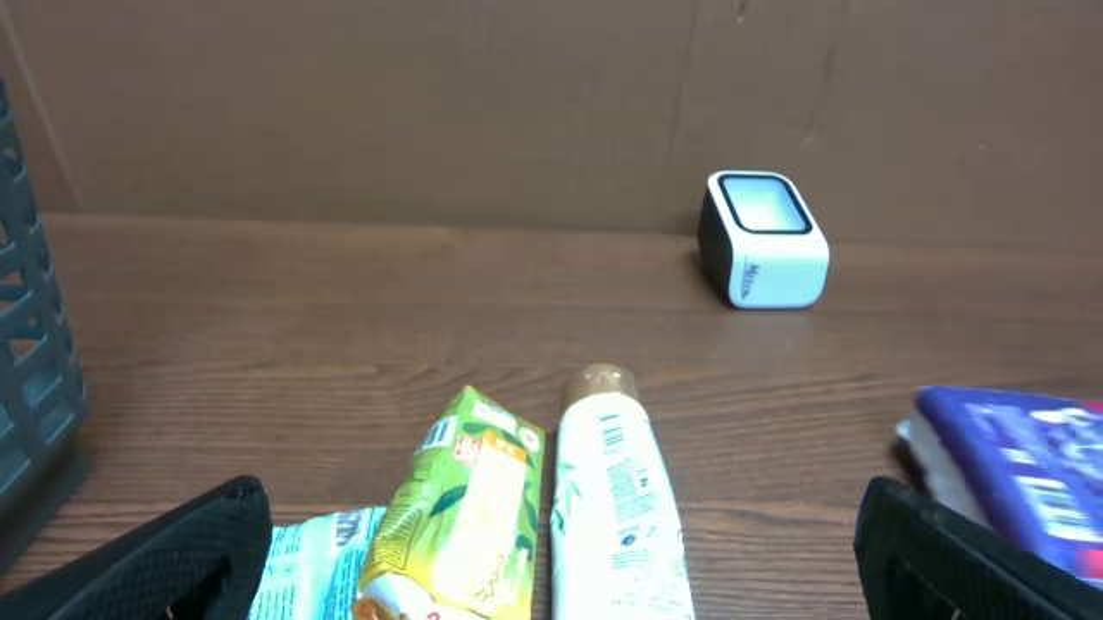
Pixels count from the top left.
Q: Down or up in the picture: which way must the green packet go to end up at the small white box-shaped scanner? Answer in JSON.
A: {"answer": "up"}
Q: With the gripper fingers opening to 200 mm, is the small white box-shaped scanner too wide to fit between them? Answer in JSON.
A: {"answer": false}
Q: can you tell me if the white tube is down or up from the small white box-shaped scanner in the picture? Answer in JSON.
A: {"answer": "down"}
Q: In the camera view, which way is the green packet from the white tube: left or right? Answer in JSON.
A: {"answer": "left"}
Q: In the frame, is the small white box-shaped scanner to the right or to the left of the green packet? Answer in JSON.
A: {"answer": "right"}
Q: does moving the green packet to the small white box-shaped scanner mean bringing it closer to the camera or farther from the camera? Answer in JSON.
A: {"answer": "farther"}
